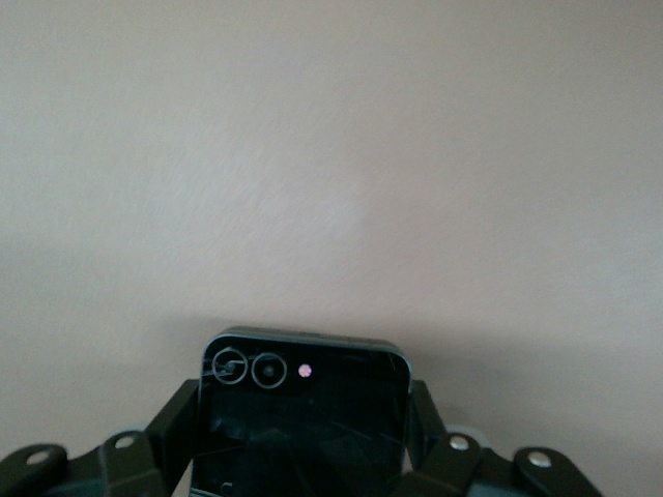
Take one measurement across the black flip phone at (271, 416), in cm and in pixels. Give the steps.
True size: about 6.9 cm
Edges: (199, 410), (405, 428)
Apparent size = sqrt((405 - 199)^2 + (428 - 410)^2) = 207 px
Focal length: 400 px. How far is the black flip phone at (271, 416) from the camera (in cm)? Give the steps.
Depth = focal length * true size / apparent size = 400 * 6.9 / 207 = 13.3 cm
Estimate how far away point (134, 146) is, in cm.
18.6
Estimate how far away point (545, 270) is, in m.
0.181
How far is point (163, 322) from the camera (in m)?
0.181
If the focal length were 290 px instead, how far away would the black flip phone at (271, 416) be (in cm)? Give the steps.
Depth = focal length * true size / apparent size = 290 * 6.9 / 207 = 9.7 cm
